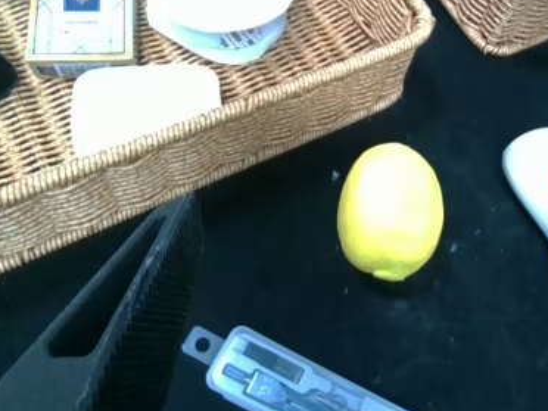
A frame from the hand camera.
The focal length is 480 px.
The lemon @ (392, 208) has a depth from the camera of 25 cm.
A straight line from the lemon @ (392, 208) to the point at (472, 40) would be 21 cm long.
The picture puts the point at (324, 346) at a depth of 27 cm.
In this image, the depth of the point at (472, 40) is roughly 38 cm.
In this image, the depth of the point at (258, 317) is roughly 28 cm.
